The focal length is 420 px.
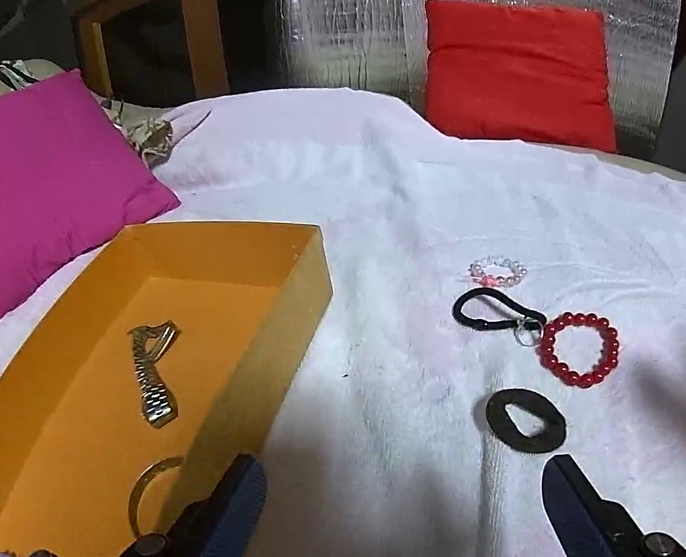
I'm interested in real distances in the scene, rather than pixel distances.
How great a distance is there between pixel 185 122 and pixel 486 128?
0.547m

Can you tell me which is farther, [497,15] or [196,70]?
[196,70]

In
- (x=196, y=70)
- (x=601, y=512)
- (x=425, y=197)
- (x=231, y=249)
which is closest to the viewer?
(x=601, y=512)

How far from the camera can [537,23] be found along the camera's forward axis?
73.2 cm

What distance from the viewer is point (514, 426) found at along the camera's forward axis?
0.675 feet

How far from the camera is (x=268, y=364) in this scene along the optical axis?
0.755 ft

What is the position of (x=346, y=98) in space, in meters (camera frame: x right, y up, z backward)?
(-0.002, 0.305, -0.665)

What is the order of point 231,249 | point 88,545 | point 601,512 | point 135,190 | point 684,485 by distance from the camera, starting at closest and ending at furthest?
point 601,512, point 684,485, point 88,545, point 231,249, point 135,190

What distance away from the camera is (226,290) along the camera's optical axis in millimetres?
343

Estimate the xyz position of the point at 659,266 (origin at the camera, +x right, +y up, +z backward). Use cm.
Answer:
(29.6, 2.5, -31.5)

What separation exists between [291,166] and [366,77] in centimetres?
56.1

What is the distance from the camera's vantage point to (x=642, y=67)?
28.85 inches

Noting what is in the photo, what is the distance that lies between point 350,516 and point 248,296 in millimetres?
196

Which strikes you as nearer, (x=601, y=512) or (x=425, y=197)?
(x=601, y=512)

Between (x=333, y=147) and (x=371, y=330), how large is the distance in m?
0.371

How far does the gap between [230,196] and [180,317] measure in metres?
0.264

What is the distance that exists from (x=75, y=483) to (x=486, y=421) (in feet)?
0.888

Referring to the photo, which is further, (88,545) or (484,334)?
(484,334)

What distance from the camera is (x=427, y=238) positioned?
14.78 inches

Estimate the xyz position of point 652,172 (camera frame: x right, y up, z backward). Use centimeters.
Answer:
(48.2, 19.6, -52.6)

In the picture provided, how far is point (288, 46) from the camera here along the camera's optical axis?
98.9 cm

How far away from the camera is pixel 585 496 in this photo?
2.86 inches

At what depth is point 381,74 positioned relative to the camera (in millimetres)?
988
